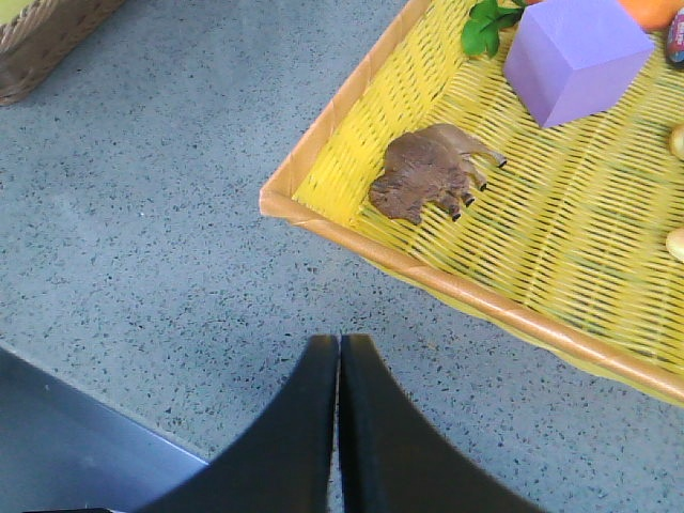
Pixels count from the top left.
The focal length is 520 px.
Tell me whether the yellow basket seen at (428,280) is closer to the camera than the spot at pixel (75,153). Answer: yes
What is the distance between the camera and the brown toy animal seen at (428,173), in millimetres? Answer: 312 mm
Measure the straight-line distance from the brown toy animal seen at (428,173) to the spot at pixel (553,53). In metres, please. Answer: 0.116 m
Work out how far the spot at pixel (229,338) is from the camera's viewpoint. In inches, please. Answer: 11.7 in
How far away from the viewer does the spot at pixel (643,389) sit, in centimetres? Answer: 22.3 cm
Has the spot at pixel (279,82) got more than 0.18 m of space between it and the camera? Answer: yes
